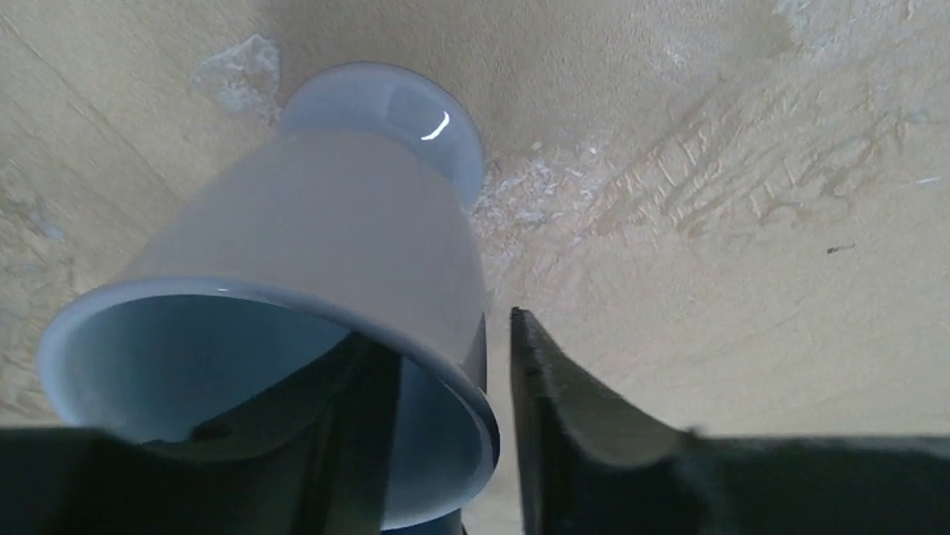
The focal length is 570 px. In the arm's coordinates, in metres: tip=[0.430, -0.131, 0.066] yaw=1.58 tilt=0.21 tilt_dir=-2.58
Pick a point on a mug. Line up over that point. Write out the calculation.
Mug: at (313, 243)
Going straight down, the gripper lands at: (455, 315)
Gap right in the picture: about -0.018 m
Gap up in the picture: about 0.049 m
Picture right, in the arm's axes = (cos(yaw), sin(yaw)) = (cos(1.58), sin(1.58)) = (-0.009, 1.000)
Picture up, in the arm's axes = (-sin(yaw), cos(yaw)) = (-1.000, -0.009)
Move = gap right * picture right + gap up * picture up = -0.018 * (-0.009, 1.000) + 0.049 * (-1.000, -0.009) = (-0.049, -0.018) m
Target = tip + move = (0.430, -0.131) + (-0.049, -0.018) = (0.381, -0.149) m
Length of the move = sqrt((-0.049)^2 + (-0.018)^2) = 0.052 m
Already lined up (within 0.02 m)? 0.052 >= 0.02, so no
